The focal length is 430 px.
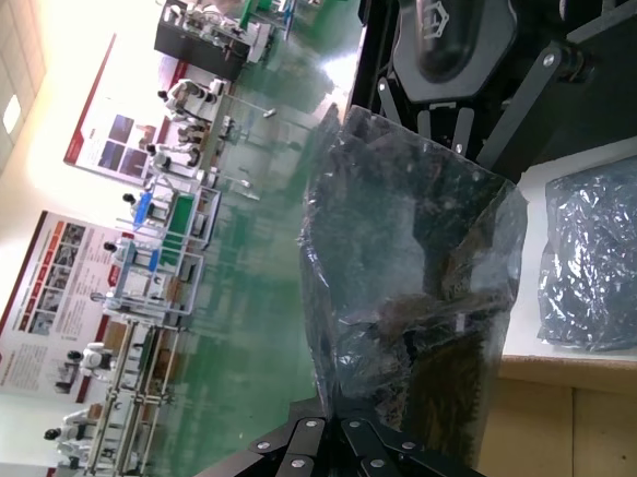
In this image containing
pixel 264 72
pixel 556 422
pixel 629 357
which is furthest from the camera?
pixel 264 72

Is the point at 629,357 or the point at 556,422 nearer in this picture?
the point at 629,357

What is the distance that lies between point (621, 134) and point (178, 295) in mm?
6257

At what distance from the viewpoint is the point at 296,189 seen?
3.69m

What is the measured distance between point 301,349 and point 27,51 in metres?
6.06

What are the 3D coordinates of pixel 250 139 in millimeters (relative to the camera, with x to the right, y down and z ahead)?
(-924, -1354, 5832)

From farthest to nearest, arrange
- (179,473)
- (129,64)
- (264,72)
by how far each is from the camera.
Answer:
(129,64) > (264,72) > (179,473)

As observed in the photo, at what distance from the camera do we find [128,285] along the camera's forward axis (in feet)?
20.05

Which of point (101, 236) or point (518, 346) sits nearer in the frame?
point (518, 346)

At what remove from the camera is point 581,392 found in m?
0.38

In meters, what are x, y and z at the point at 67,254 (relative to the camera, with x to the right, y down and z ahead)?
(-3.718, 0.242, 6.240)

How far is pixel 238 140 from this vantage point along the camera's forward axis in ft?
21.42

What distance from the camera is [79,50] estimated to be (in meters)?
6.63

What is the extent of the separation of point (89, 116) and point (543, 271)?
7.45m

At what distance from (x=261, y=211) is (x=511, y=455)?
417.5cm

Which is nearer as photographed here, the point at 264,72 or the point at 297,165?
the point at 297,165

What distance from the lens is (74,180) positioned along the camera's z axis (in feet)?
21.07

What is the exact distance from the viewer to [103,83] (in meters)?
6.65

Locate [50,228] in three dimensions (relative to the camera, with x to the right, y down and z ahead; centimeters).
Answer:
(-394.7, -14.5, 620.9)

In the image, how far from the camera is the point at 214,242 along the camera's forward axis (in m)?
6.12

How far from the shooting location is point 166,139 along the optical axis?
6.88 m

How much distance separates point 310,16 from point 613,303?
5125mm

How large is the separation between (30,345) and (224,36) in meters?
5.20
